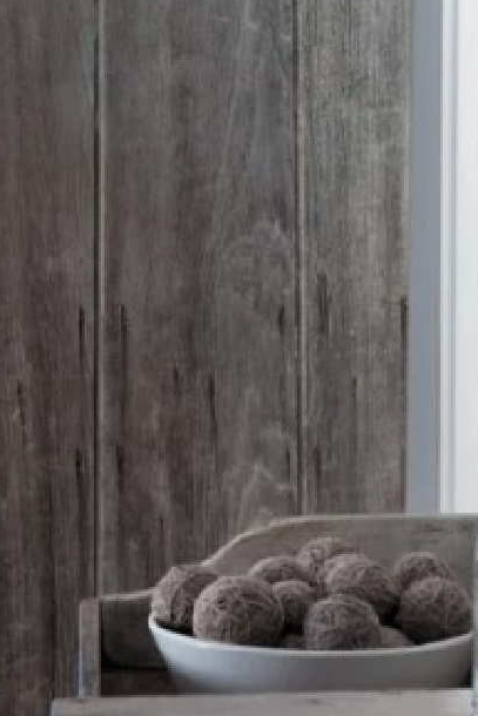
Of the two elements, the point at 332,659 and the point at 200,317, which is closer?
the point at 332,659

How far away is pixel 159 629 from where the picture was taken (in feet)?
5.33

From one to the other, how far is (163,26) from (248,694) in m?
1.51

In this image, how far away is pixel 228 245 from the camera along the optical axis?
2.91 m

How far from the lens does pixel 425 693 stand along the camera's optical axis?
1442 millimetres

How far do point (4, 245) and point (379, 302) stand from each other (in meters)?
0.50

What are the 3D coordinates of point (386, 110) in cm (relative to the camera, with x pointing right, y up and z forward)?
(19, 32, 291)

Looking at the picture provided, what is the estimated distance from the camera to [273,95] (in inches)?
114

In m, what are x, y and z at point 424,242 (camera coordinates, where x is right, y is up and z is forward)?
(0.25, 0.16, 3.05)

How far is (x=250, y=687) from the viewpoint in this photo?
5.05ft

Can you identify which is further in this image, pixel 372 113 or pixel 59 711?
pixel 372 113

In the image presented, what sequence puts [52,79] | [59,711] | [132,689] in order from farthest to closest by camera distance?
[52,79] → [132,689] → [59,711]

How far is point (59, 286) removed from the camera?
287 cm

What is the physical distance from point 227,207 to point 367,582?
1.33 m

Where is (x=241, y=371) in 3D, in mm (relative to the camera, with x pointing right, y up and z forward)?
(3, -17, 2931)

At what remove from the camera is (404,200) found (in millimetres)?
2925

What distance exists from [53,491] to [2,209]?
0.37 m

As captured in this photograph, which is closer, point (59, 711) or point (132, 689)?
point (59, 711)

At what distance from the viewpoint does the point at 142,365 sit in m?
2.91

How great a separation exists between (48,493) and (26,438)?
8cm

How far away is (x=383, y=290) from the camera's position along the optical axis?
116 inches

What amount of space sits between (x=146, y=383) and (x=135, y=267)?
152mm

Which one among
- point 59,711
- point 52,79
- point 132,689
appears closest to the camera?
point 59,711
